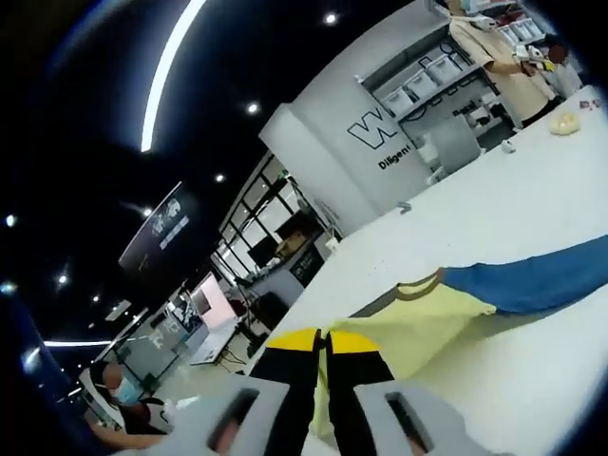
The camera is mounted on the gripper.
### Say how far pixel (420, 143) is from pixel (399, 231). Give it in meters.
1.988 m.

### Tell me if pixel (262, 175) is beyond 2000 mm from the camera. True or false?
True.

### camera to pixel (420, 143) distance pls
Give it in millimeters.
2072 mm.

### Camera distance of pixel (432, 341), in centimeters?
26.1 cm.

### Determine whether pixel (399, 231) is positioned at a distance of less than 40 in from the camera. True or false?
True.

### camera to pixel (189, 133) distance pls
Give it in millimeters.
2194 mm.

